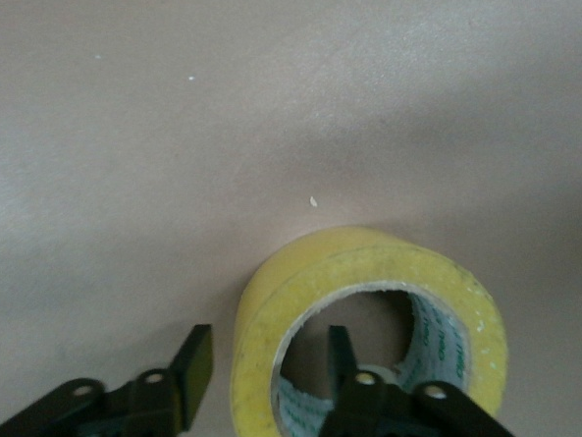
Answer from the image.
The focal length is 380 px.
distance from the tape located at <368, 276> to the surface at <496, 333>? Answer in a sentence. That's roughly 5.8 centimeters.
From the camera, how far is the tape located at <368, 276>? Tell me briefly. 14.1 centimeters.
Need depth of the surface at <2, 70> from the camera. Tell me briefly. 15.8 centimeters from the camera.
